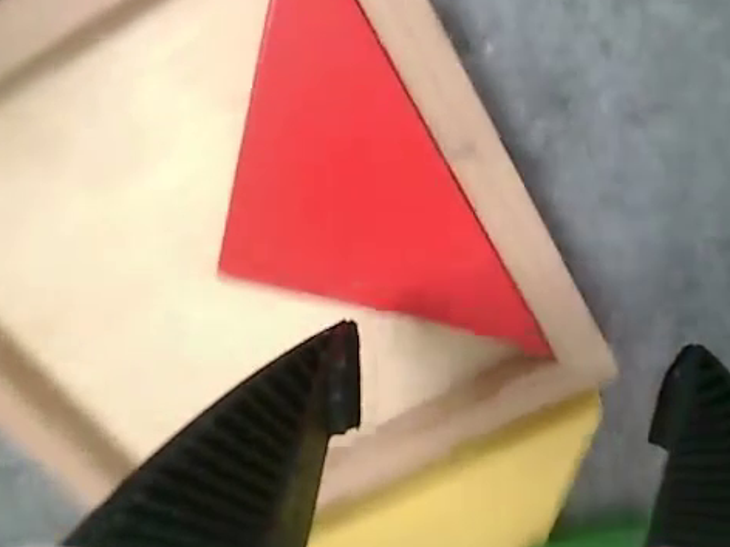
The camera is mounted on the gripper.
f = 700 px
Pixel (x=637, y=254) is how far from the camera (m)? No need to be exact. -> About 0.15 m from the camera.
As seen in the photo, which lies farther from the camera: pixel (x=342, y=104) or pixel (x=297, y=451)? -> I think pixel (x=342, y=104).
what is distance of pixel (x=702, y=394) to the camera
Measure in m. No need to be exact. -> Approximately 0.11 m.
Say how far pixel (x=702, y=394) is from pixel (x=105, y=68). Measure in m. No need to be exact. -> It comes to 0.11 m.
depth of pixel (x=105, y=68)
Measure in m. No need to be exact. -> Roughly 0.13 m from the viewpoint.
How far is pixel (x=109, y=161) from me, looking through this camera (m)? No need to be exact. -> It's roughly 0.13 m from the lens.
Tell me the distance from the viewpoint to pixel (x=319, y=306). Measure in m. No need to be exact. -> Roughly 0.15 m from the viewpoint.
